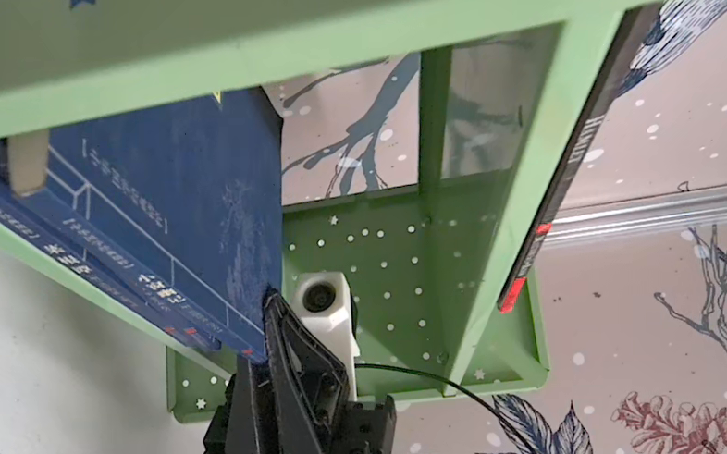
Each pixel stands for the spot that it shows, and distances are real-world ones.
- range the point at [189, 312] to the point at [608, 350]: 0.799 m
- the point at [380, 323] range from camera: 0.603 m
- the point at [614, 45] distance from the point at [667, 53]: 0.698 m
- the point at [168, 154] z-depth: 0.232 m
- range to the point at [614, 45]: 0.136 m
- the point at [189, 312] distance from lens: 0.244 m
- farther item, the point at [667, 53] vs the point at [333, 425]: the point at [667, 53]
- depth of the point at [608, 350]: 0.918 m
